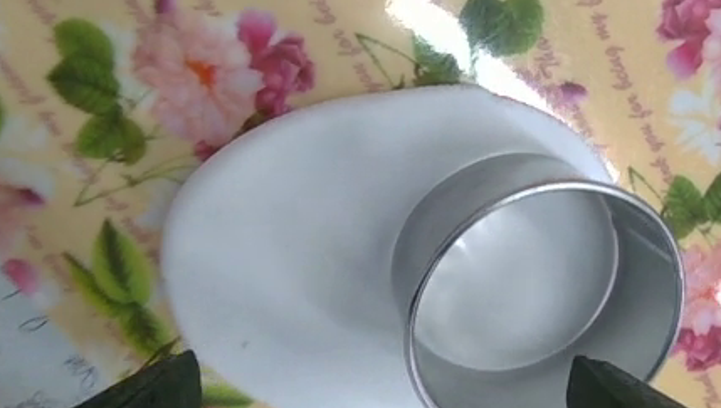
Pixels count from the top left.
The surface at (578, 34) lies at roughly 191 millimeters from the camera.
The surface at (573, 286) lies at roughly 205 millimeters from the camera.
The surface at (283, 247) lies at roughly 192 millimeters from the camera.
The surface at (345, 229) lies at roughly 193 millimeters from the camera.
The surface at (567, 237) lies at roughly 201 millimeters from the camera.
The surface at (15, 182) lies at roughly 196 millimeters from the camera.
